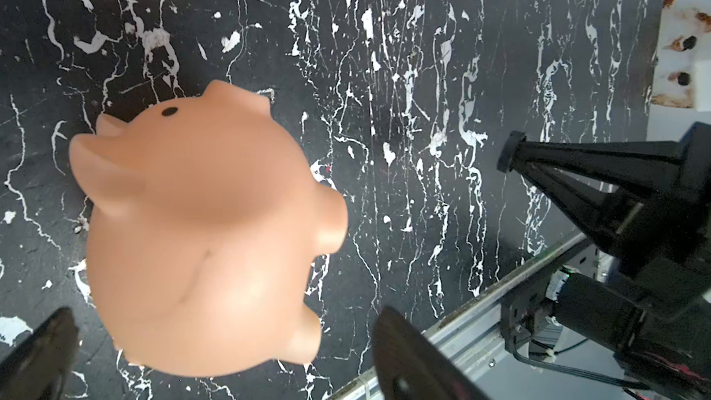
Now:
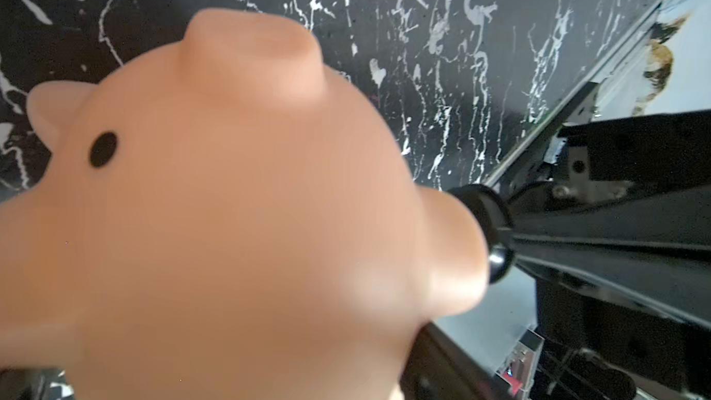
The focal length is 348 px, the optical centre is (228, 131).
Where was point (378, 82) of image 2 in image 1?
[388, 161]
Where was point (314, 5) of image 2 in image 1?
[348, 94]
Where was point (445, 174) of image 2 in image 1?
[444, 267]
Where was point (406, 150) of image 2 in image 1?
[408, 228]
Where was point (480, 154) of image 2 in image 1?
[478, 263]
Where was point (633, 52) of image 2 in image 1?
hidden
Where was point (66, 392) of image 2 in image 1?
hidden
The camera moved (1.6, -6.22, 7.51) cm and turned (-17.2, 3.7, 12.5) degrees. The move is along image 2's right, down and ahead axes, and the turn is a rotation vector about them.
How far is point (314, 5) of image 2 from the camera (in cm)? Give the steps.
Match in image 1: (348, 94)
Lens distortion: small, but non-square pixels can throw off triangulation
Depth by eye ≈ 16.5 cm
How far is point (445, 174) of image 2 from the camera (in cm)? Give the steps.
Match in image 1: (444, 267)
Lens distortion: small, but non-square pixels can throw off triangulation
Depth by eye ≈ 29.4 cm
